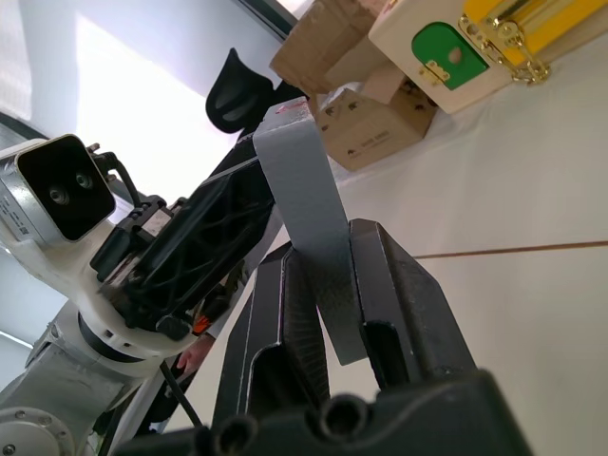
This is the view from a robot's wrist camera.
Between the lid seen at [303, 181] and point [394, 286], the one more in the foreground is point [394, 286].
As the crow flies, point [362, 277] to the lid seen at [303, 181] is 2.8cm.
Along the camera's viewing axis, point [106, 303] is 15.6cm out.
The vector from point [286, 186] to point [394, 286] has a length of 3.6cm.
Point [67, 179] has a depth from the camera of 15.4cm.
